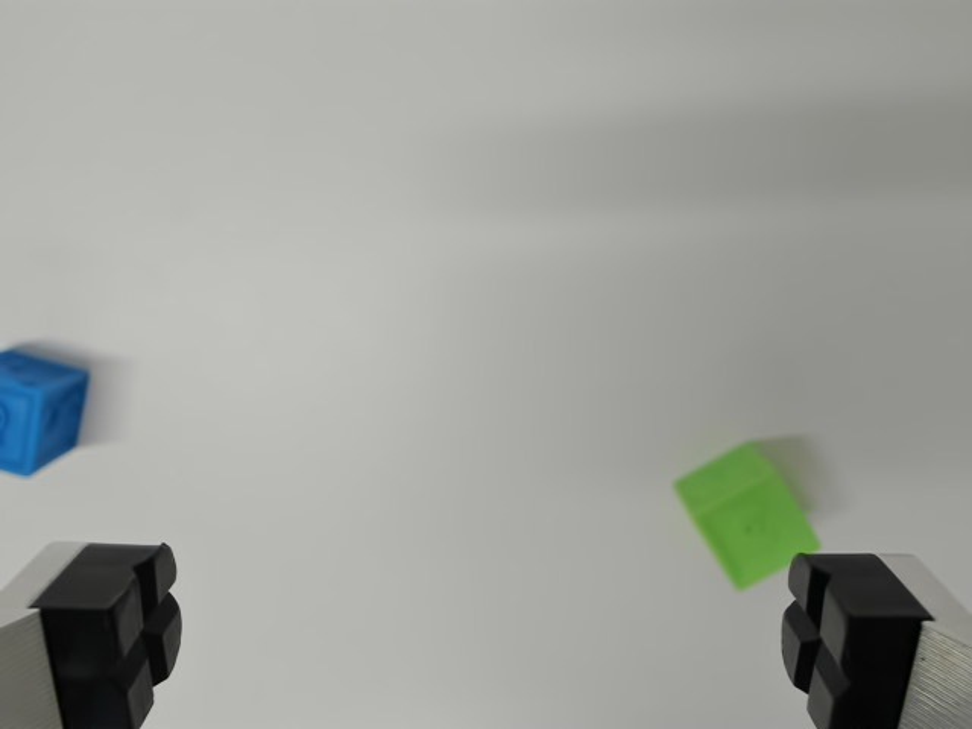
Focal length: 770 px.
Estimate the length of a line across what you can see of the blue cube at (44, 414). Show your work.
Physical size ≈ 6.7 cm
Endpoints: (44, 359), (44, 465)
Apparent size = 465 - 359 = 106 px
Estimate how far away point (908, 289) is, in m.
0.457
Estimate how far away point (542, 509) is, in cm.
49.0
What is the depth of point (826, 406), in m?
0.472
